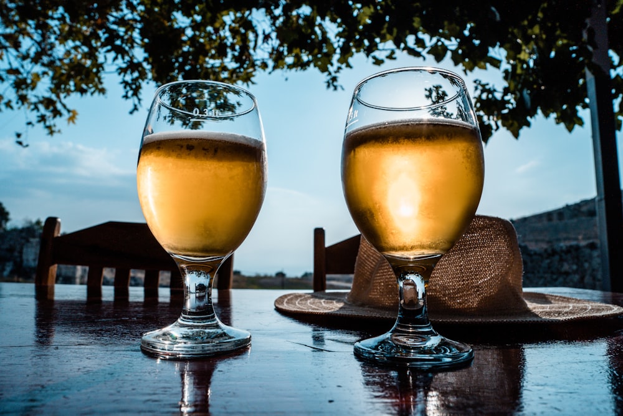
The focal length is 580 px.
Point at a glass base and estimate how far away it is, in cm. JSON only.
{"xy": [415, 352], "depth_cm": 28.5}
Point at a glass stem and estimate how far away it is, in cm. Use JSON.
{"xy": [413, 296], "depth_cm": 31.8}
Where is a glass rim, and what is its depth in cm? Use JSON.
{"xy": [410, 70], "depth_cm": 33.9}
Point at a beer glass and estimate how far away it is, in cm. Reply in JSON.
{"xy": [411, 194], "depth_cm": 32.0}
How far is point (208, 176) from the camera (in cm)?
34.3
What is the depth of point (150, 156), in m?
0.351
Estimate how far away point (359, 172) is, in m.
0.336
